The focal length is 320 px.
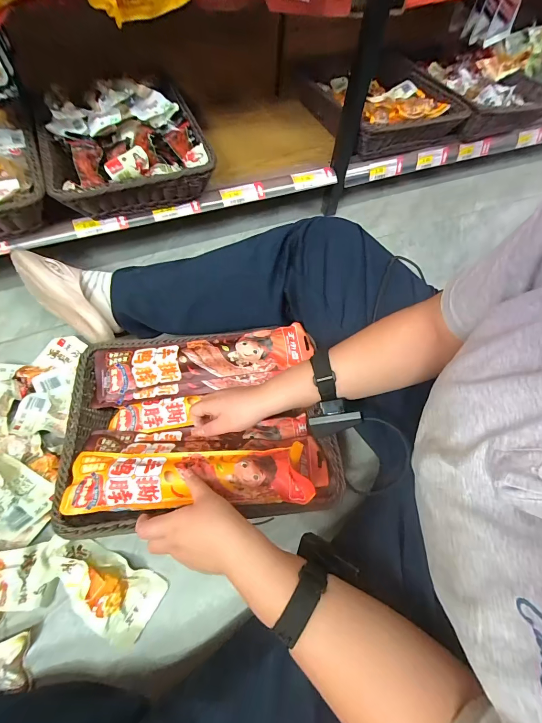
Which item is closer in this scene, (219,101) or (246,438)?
(246,438)

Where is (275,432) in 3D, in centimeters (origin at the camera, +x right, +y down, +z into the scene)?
(0.6, 11.4, 51.4)

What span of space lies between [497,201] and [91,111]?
3.325 feet

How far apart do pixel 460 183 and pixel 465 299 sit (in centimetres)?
82.8

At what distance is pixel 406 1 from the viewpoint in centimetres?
61.7

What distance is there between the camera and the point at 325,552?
14.05 inches

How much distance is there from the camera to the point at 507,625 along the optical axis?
0.187 meters

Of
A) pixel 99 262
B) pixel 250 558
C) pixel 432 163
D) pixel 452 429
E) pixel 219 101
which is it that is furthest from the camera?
pixel 219 101

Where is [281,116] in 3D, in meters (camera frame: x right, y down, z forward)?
(0.027, -0.615, 0.810)

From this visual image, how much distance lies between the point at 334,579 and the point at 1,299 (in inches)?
30.66

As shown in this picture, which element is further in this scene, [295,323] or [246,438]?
[295,323]

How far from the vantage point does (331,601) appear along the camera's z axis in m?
0.297

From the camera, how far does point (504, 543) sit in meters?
0.196

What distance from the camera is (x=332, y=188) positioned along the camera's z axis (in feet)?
2.447

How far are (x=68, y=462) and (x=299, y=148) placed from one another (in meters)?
0.798

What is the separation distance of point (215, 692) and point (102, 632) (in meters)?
0.195

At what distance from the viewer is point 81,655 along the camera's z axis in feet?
1.360

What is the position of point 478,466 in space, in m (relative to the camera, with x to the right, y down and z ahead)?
(0.143, 0.072, 0.222)

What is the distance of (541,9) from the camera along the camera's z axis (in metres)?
0.845

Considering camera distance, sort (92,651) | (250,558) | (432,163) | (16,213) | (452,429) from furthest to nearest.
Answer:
(432,163)
(16,213)
(92,651)
(250,558)
(452,429)

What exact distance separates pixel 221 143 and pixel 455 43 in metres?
0.714

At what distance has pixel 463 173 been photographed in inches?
37.10

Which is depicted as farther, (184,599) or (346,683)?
(184,599)
